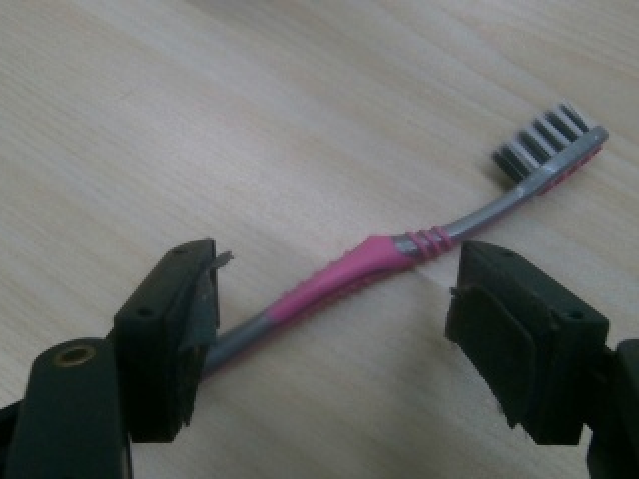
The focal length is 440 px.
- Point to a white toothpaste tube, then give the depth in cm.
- There isn't a white toothpaste tube in this view.
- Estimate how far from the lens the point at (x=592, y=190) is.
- ~13.2 cm
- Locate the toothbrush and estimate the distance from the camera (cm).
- (x=374, y=262), 11.5 cm
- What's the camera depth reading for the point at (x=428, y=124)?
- ~13.7 cm
